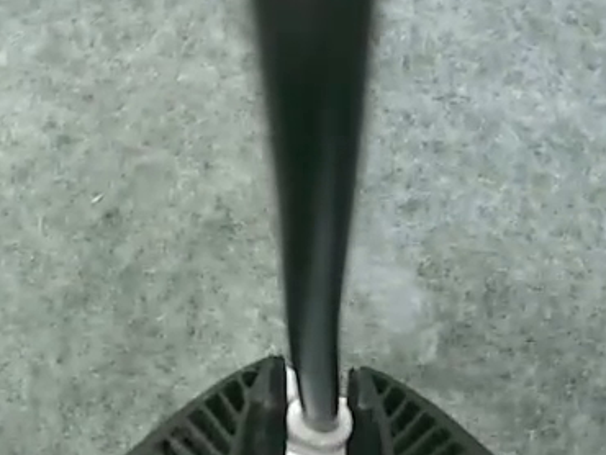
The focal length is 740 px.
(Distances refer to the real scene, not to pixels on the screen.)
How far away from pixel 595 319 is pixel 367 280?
56 millimetres

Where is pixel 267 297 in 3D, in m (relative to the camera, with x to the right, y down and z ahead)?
(-0.009, 0.018, 0.189)

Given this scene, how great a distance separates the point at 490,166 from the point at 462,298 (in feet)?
0.115

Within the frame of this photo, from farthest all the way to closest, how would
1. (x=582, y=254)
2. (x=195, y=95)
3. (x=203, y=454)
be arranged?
(x=195, y=95), (x=582, y=254), (x=203, y=454)

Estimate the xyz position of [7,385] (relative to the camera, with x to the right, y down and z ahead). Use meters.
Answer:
(-0.076, 0.041, 0.195)

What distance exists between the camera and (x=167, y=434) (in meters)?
0.106

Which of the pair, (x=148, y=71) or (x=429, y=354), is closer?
(x=429, y=354)

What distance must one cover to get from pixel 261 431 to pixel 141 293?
9.1cm

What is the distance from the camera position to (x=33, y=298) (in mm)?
200

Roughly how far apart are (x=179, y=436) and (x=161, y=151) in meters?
0.111

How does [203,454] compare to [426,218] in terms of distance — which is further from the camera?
[426,218]

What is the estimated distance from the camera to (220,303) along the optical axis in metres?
0.191

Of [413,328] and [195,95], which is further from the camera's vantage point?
[195,95]

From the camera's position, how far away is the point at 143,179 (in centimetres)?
20.3

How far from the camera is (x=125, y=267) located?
0.197m

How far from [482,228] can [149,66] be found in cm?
10.1

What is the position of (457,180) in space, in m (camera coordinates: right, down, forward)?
(0.040, -0.012, 0.189)

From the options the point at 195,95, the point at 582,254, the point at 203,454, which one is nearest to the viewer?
the point at 203,454

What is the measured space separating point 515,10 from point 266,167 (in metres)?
0.078

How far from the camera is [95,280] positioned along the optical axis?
198 mm

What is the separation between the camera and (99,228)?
0.661 ft

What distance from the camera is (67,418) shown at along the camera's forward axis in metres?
0.190

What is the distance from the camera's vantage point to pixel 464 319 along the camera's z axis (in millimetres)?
181
